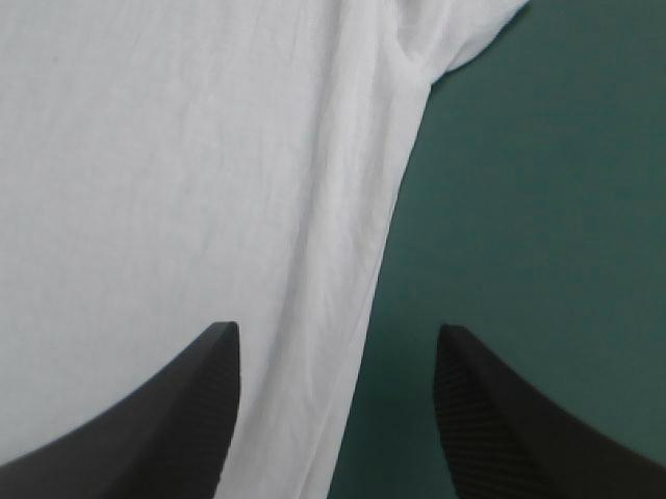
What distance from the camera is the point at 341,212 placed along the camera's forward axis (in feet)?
0.823

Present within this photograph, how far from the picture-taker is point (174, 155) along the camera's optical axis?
26.3 cm

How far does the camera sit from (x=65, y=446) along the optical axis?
70mm

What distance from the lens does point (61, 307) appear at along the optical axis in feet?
0.810

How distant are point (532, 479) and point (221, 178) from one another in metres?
0.215

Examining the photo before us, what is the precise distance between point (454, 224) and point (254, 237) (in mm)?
97

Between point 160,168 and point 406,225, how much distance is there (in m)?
0.127

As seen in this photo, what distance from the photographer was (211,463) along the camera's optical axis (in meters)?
0.100

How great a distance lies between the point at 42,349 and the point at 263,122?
15.2 cm

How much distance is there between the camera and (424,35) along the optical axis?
27.5cm

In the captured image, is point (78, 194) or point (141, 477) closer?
point (141, 477)

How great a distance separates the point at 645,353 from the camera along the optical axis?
9.08 inches

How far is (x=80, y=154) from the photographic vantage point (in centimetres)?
26.9

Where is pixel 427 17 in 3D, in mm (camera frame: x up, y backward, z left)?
(112, -278, -51)

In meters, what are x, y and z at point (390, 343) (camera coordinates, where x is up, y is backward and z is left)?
(-0.055, -0.238, -0.027)

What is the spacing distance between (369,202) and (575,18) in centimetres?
14.8

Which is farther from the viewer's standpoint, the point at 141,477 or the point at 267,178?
the point at 267,178

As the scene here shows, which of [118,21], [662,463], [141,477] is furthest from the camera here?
[118,21]

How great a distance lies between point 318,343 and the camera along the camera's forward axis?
0.234 m

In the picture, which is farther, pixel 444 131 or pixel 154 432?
pixel 444 131

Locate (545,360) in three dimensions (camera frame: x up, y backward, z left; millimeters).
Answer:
(-61, -232, -96)

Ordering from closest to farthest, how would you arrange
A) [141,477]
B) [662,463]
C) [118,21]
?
[141,477] → [662,463] → [118,21]

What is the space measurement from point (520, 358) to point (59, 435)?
210 millimetres
